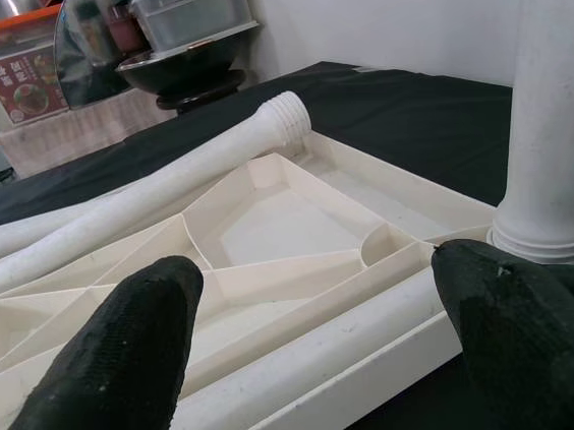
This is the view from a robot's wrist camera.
Question: The surface at [152, 202] or the surface at [117, 331]: which one is nearer the camera? Format: JSON
Answer: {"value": "surface at [117, 331]"}

Question: Any idea how far the surface at [515, 413] is from the surface at [152, 202]? Use millimeters. Format: JSON
Answer: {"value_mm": 350}

Question: please estimate depth for the surface at [515, 413]
Use millimeters. Format: JSON
Answer: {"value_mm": 68}

Question: How far is the surface at [230, 45] from where the picture was taken? Use millimeters. Format: JSON
Answer: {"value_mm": 1024}

